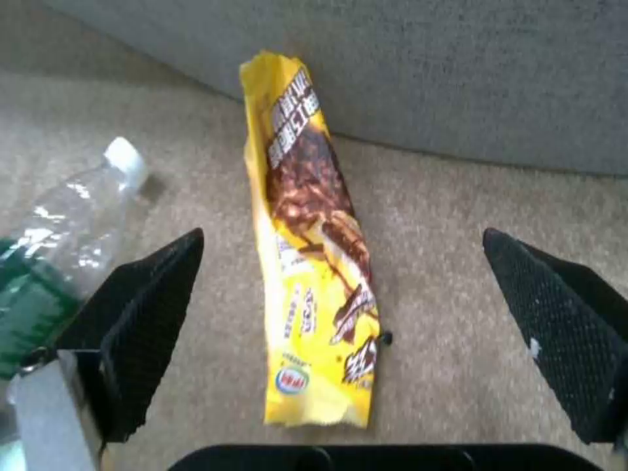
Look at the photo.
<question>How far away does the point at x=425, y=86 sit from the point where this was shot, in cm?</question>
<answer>Its depth is about 21.0 cm.</answer>
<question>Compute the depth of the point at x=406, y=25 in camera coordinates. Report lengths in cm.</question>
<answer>Around 18.1 cm.</answer>
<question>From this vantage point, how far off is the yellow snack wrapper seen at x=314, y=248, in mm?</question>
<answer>The camera is 219 mm from the yellow snack wrapper seen at x=314, y=248.</answer>
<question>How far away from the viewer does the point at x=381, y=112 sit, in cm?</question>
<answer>That's 24.1 cm.</answer>
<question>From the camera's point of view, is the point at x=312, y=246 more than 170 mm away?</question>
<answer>Yes.</answer>
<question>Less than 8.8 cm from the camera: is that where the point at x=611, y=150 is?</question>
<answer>No.</answer>
